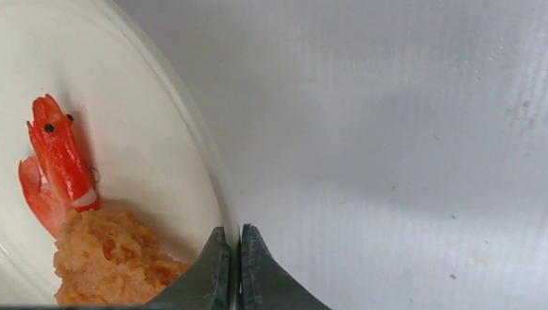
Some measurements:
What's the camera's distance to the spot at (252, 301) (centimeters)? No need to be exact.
8cm
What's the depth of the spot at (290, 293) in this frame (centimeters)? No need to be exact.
8cm
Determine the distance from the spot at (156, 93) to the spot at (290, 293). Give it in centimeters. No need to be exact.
9cm
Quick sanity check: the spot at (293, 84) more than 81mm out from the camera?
yes
